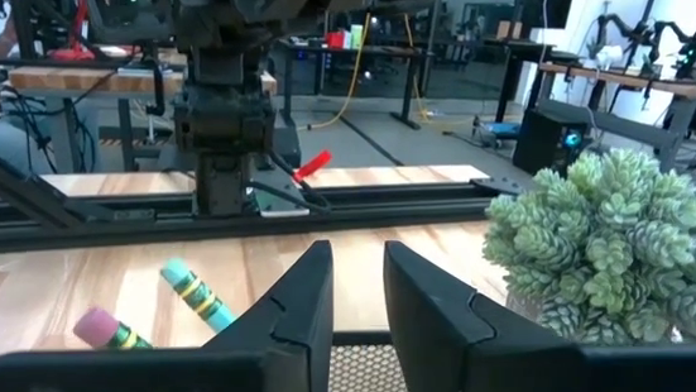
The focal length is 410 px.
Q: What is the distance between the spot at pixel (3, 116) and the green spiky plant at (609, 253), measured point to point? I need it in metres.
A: 1.641 meters.
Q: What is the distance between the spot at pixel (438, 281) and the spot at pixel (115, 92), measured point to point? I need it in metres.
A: 1.382 meters.
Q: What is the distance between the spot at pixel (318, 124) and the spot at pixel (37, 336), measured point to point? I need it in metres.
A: 3.647 meters.
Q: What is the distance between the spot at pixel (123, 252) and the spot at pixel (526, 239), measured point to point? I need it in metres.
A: 0.324 meters.
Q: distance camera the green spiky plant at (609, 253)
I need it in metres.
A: 0.207 meters.
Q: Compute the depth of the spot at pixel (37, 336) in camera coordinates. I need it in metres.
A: 0.257 meters.
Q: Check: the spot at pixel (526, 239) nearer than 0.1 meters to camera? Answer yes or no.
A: No.
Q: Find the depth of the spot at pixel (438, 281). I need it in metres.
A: 0.082 meters.
